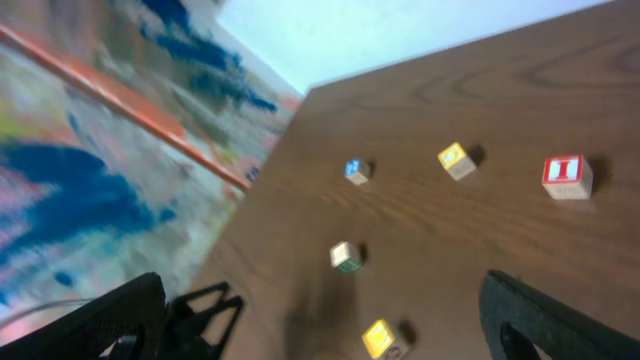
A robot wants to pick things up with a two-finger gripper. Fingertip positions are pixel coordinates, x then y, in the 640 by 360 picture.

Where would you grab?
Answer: [[355, 193], [367, 156]]

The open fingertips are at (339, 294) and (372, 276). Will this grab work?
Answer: No

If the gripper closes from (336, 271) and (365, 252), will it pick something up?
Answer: Yes

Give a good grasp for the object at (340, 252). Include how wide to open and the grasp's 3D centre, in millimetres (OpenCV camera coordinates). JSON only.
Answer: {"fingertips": [[337, 273], [364, 247]], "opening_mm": 58, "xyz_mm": [50, 120, 474]}

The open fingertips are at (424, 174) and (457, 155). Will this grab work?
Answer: No

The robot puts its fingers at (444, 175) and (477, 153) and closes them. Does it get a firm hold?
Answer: Yes

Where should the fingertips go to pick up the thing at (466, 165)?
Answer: [[442, 176], [479, 153]]

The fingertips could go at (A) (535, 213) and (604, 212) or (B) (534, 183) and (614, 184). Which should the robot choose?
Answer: B

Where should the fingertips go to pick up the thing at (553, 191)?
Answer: [[539, 184], [606, 180]]

